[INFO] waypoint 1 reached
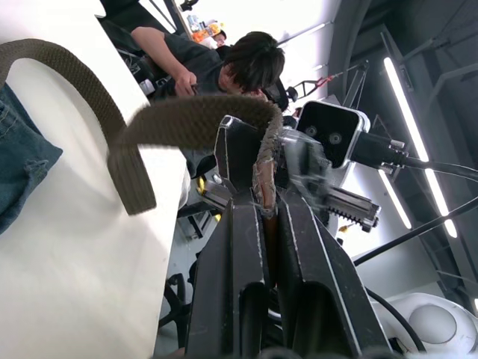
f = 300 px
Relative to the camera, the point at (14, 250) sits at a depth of 7.5 in.
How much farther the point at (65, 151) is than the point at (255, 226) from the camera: 8.2 in.
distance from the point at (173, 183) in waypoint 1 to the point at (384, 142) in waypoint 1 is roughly 14.6 in
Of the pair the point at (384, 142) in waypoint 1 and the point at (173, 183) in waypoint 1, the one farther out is the point at (173, 183) in waypoint 1.
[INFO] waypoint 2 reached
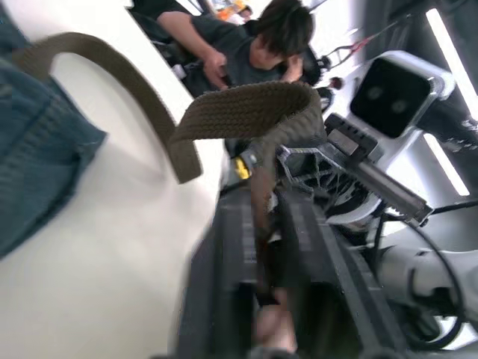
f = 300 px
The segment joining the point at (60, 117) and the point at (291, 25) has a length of 38.3 in.
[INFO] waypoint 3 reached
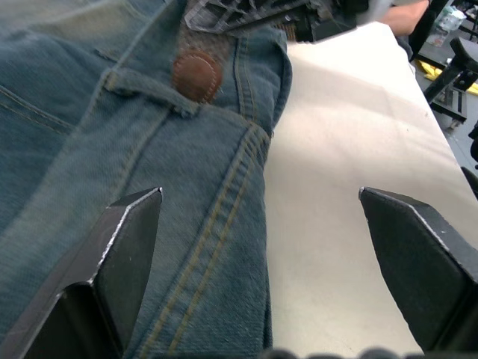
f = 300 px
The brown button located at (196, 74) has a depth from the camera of 7.6 in.
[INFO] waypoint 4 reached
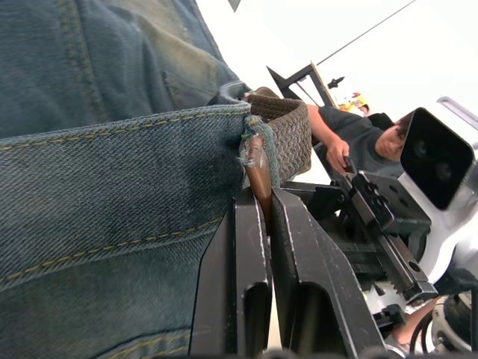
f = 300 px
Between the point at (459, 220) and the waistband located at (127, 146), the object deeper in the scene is the point at (459, 220).
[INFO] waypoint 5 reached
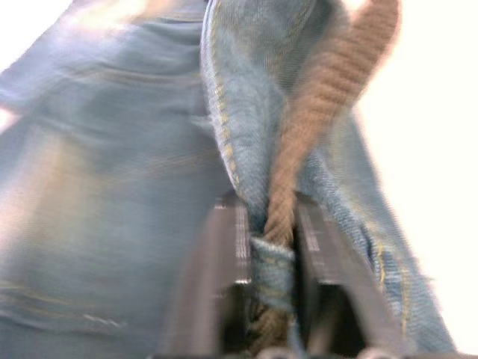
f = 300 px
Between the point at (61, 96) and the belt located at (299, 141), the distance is 6.7 in.
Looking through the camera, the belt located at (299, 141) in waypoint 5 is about 3.6 in away.
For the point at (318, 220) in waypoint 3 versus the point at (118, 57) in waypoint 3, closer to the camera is the point at (318, 220) in waypoint 3.
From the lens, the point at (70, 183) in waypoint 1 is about 10.4 in away.
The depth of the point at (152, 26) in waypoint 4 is 10.0 in.
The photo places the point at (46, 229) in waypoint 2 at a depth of 7.5 in.
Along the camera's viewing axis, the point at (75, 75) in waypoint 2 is 11.5 in out.
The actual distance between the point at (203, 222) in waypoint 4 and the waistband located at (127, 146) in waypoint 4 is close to 1.5 in.
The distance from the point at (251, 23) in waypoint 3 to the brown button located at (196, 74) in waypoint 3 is 1.8 in.
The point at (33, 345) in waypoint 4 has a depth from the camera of 4.0 in.
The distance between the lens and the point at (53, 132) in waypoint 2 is 8.1 in.
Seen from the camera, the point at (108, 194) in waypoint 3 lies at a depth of 5.8 in.
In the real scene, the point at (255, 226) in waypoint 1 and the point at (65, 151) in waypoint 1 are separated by 10.5 in, point to point.
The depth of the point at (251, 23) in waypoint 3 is 7.1 in.
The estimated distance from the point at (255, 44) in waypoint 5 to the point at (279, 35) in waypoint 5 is 0.5 in.
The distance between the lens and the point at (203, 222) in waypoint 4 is 4.4 in.
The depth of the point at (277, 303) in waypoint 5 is 2.6 in.
